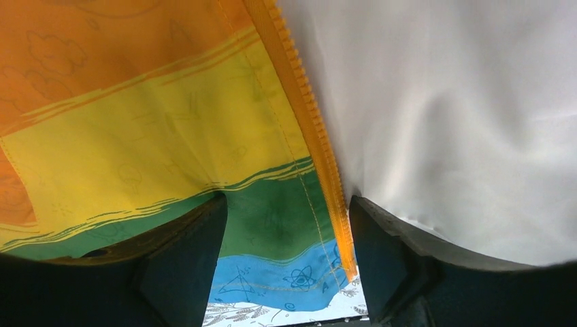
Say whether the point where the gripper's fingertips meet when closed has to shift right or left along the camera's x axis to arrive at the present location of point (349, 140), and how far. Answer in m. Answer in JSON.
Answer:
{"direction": "right", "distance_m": 0.028}

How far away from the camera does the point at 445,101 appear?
115 millimetres

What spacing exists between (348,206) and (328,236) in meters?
0.020

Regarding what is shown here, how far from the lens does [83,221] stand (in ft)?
0.507

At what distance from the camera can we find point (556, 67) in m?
0.106

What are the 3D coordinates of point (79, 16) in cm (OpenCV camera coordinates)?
(-6.9, -4.9, 9.5)

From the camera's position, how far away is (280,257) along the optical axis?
0.552 feet

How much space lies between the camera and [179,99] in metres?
0.113

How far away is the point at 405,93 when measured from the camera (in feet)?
0.371

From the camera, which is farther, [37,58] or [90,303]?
[37,58]

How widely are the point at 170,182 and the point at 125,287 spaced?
0.266 feet

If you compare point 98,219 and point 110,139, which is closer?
point 110,139

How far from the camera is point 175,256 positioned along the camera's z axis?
89mm

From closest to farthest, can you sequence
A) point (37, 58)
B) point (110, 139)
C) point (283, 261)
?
point (37, 58) < point (110, 139) < point (283, 261)

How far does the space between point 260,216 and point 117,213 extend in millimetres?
74

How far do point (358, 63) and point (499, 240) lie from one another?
138 millimetres

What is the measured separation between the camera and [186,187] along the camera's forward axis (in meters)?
0.140

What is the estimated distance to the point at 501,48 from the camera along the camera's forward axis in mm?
102

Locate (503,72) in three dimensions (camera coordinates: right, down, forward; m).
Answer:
(0.080, -0.035, 0.108)

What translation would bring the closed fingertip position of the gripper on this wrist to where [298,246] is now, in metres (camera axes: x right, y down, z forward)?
(0.007, 0.025, 0.013)

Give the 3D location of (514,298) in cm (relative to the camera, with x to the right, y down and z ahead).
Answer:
(3.5, 2.1, 4.5)

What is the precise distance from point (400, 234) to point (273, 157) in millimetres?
62

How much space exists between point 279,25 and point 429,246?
8.3cm

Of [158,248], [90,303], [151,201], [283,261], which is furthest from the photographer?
[283,261]

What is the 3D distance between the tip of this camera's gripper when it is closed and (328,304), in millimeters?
91

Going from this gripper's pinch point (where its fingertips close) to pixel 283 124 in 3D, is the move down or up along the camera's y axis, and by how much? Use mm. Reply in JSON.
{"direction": "up", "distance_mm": 36}

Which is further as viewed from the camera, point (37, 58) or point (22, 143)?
point (22, 143)
